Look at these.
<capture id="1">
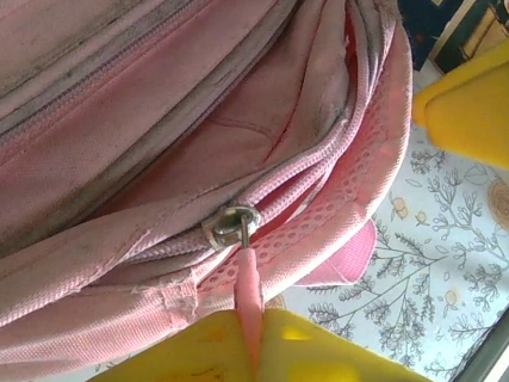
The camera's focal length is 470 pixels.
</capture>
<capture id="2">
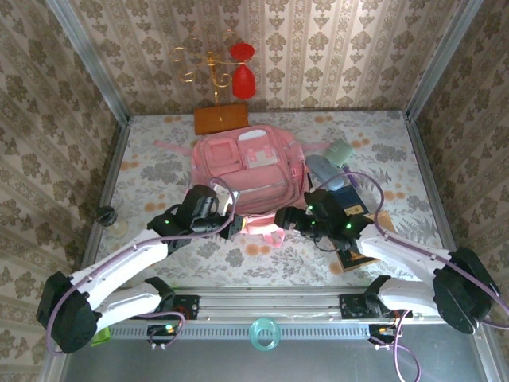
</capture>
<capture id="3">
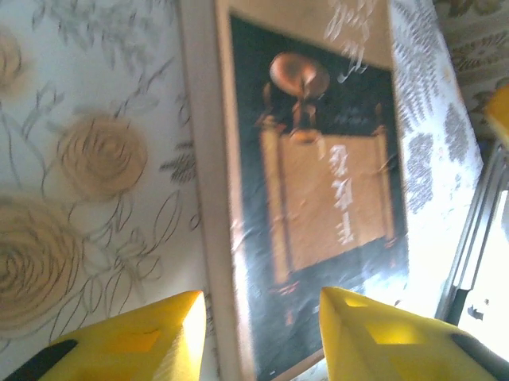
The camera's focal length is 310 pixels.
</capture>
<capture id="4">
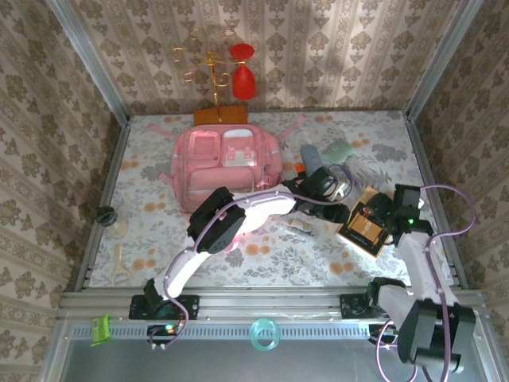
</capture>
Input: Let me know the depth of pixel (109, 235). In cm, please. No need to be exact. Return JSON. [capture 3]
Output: {"answer_cm": 10}
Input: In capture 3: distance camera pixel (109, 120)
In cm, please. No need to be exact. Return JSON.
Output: {"answer_cm": 10}
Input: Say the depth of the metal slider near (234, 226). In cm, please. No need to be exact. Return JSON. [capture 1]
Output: {"answer_cm": 12}
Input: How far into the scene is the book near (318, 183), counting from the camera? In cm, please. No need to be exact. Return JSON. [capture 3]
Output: {"answer_cm": 14}
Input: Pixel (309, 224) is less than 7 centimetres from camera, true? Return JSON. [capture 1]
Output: {"answer": false}
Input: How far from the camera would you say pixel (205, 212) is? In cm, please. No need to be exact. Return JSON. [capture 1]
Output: {"answer_cm": 13}
